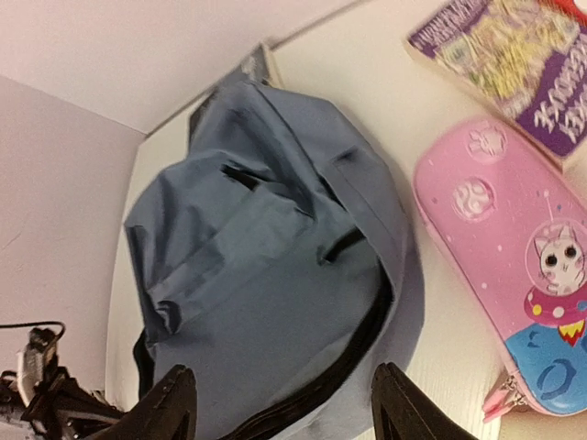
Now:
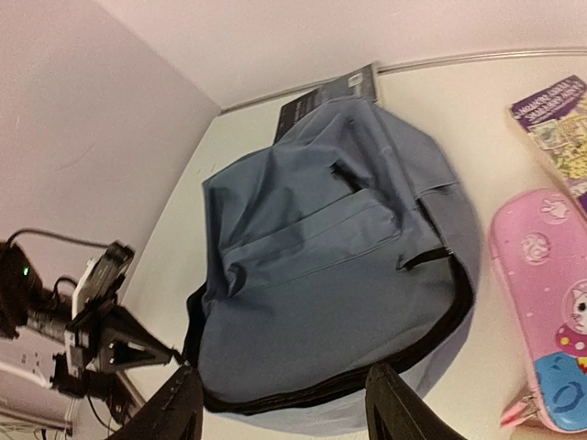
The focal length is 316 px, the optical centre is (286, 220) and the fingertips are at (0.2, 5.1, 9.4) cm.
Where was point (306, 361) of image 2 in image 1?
[251, 390]
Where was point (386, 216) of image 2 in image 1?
[290, 208]
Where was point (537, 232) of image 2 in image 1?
[472, 178]
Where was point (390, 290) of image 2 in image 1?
[317, 290]
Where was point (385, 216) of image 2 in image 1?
[289, 208]
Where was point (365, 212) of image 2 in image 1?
[269, 209]
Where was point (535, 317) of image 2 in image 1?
[492, 287]
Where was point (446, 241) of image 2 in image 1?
[358, 221]
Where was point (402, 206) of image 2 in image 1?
[308, 190]
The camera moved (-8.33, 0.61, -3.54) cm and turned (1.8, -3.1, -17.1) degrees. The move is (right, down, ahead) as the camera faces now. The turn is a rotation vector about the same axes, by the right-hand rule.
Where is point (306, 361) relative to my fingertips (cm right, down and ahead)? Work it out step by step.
In image 1: (251, 390)
Lens distortion: too large to triangulate
Depth ≈ 27.3 cm
Right of the camera ≈ 1.9 cm
Down from the camera ≈ 13.1 cm
Offset = (right, down, depth) - fingertips = (1.9, 13.1, 27.3) - (0.2, 5.1, 9.4) = (1.7, 8.0, 17.9) cm
Between the fingers? no
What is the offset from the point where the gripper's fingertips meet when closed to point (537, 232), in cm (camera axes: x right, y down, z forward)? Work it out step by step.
In image 1: (472, 178)
Lens distortion: too large to triangulate
Depth ≈ 22.0 cm
Right of the camera ≈ 22.3 cm
Down from the camera ≈ 1.0 cm
Offset = (right, down, depth) - fingertips = (22.3, 1.0, 22.0) - (0.2, 5.1, 9.4) = (22.1, -4.1, 12.6) cm
Between the fingers? no
